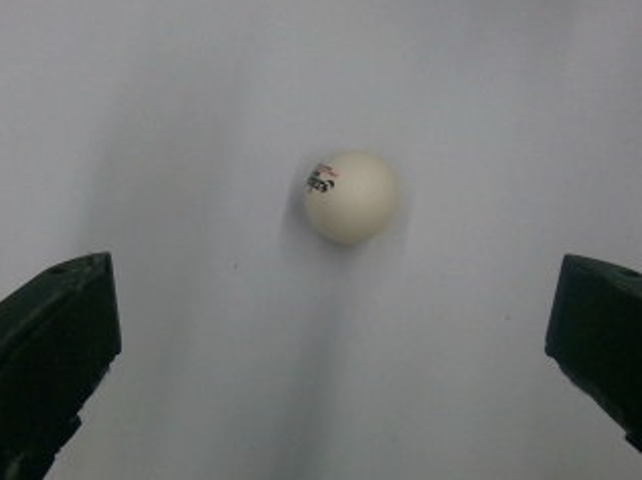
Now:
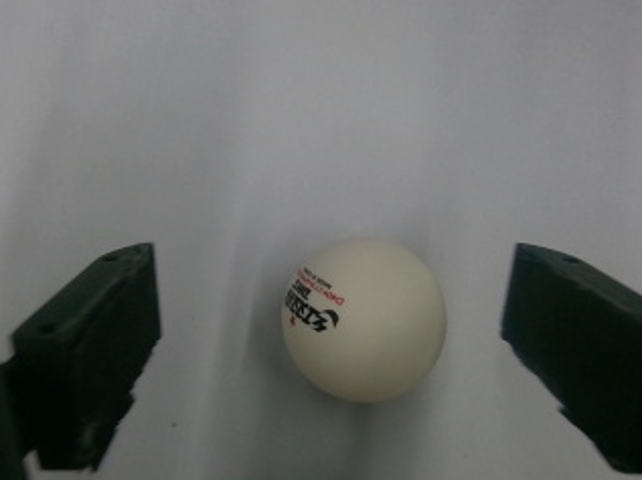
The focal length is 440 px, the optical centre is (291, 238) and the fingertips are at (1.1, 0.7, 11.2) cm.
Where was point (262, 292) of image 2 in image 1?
[293, 188]
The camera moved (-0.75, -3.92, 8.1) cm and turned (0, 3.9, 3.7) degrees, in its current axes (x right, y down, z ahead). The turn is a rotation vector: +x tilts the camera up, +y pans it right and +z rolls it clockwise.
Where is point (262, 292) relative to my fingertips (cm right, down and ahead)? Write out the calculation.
In image 1: (293, 188)
Lens distortion: small
Corrected for the turn = (293, 188) rotated by (0, -3.9, -3.7) degrees = (260, 189)
Parallax in y = 189 - 292 = -103 px
Pixels from centre = 189 - 238 = -49 px
Depth = (focal length * move down - pixels from centre * move ahead) / parallax = (440 * (-3.92) - (-49) * 8.1) / (-103) = (-1724.8 - (-396.9)) / (-103) = -1327.9 / (-103) = 12.9 cm
Right of the camera = (x - centre x) * depth / focal length = (262 - 291) * 12.9 / 440 = -0.9 cm
Down from the camera = (y - centre y) * depth / focal length = (292 - 238) * 12.9 / 440 = 1.6 cm
From the fingertips = (right, down, depth) - fingertips = (-0.9, 1.6, 12.9) - (1.1, 0.7, 11.2) = (-2.0, 0.9, 1.7) cm
Is that point where the fingertips would close? maybe
